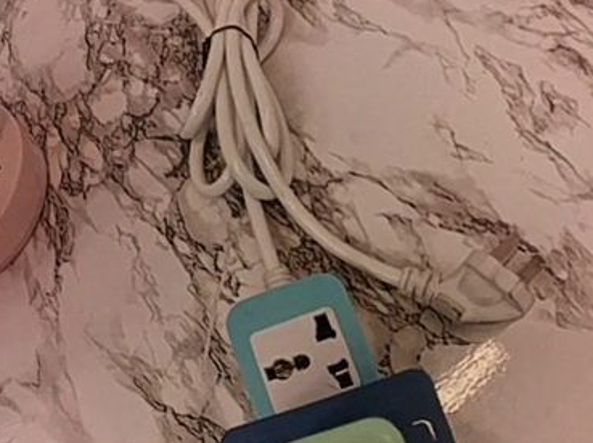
Q: Is point (x=105, y=18) nearer to the point the photo was taken from than point (x=380, y=326)? Write 1 for yes and 0 for no.
A: 0
Q: Nearer to camera: point (x=92, y=114), or point (x=278, y=418)? Use a full sentence.
A: Of the two, point (x=92, y=114) and point (x=278, y=418), the one nearest the camera is point (x=278, y=418).
Q: How far from the camera would you say point (x=175, y=270) is? A rough figure will do. Use a full sentence.
A: Relative to the camera, point (x=175, y=270) sits at a depth of 25 cm.
Q: Which has the lower depth value, point (x=479, y=31) or point (x=217, y=280)? Use a full sentence.
A: Looking at point (x=479, y=31) and point (x=217, y=280), the camera sits closer to point (x=217, y=280).
